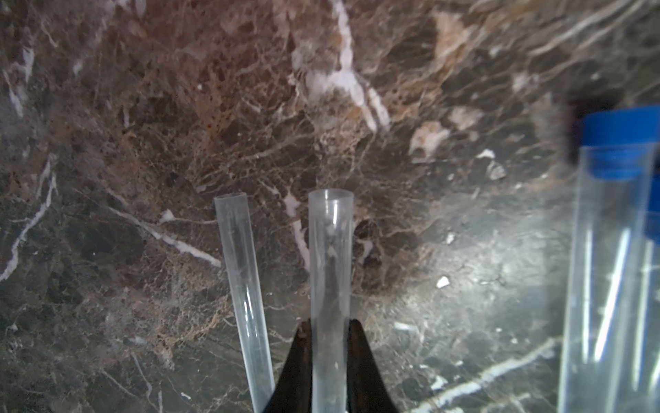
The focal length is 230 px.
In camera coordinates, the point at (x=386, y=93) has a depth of 9.5 cm.
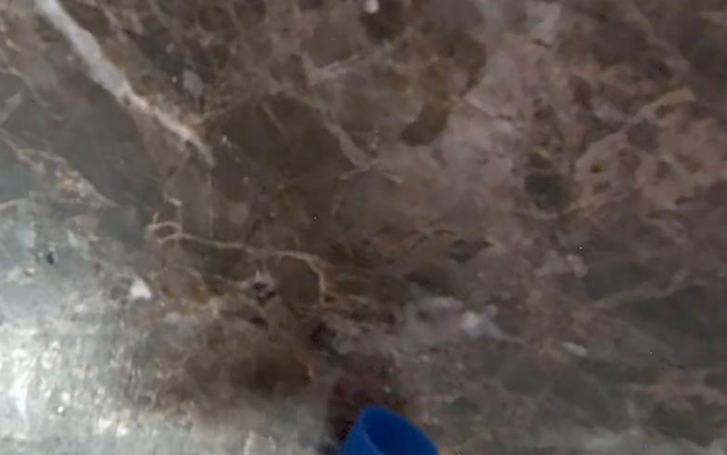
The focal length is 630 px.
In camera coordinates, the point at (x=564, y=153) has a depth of 11.9 cm.
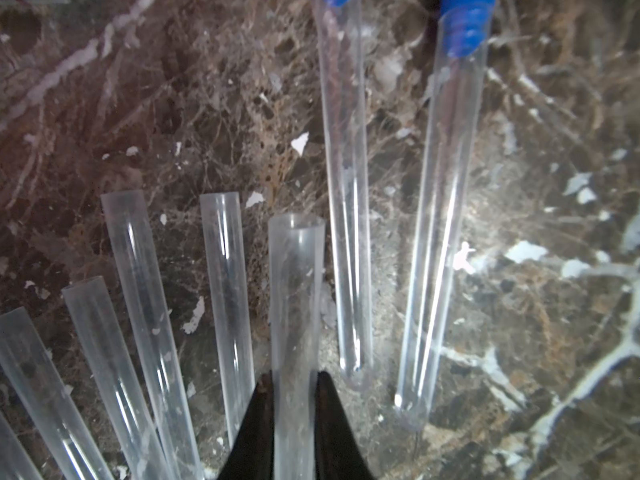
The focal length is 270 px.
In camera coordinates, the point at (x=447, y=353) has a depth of 12.8 cm.
